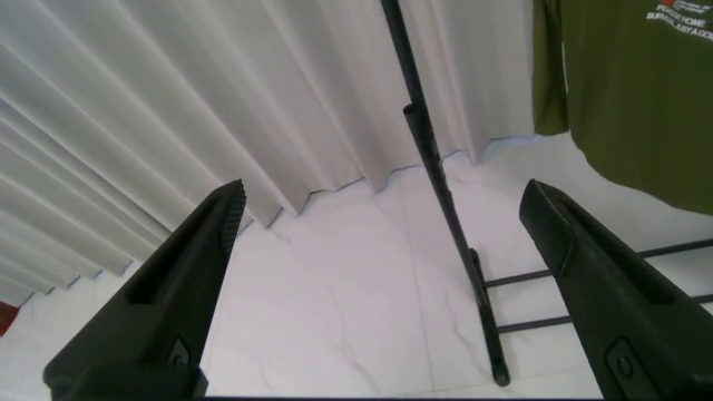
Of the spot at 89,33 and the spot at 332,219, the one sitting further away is the spot at 332,219.
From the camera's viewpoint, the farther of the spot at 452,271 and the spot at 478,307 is the spot at 452,271.
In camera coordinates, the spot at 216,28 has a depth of 104 centimeters.
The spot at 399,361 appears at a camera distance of 106 centimeters.
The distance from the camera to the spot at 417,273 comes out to 123 centimeters.
